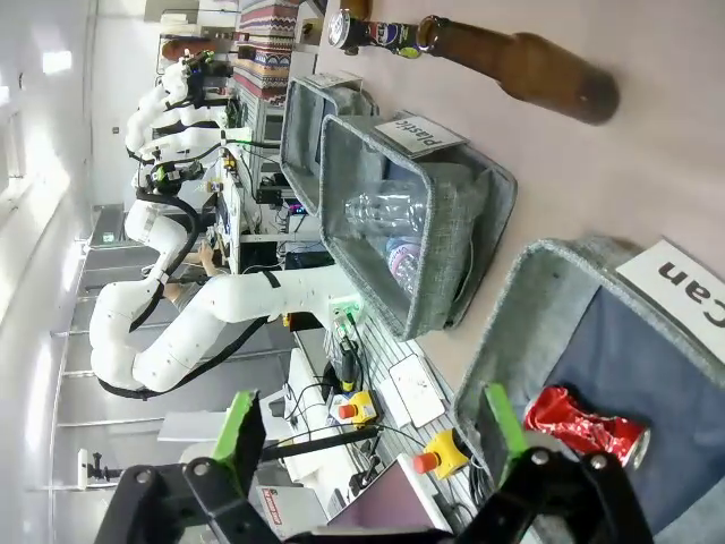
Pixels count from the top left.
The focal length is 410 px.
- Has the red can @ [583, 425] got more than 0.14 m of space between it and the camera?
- yes
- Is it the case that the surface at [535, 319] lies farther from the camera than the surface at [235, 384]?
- no
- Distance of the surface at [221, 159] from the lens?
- 2.67 m
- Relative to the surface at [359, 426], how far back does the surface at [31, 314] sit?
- 1.48 m
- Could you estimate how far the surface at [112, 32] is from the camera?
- 3.73 m
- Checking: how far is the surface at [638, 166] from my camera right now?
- 0.28 m
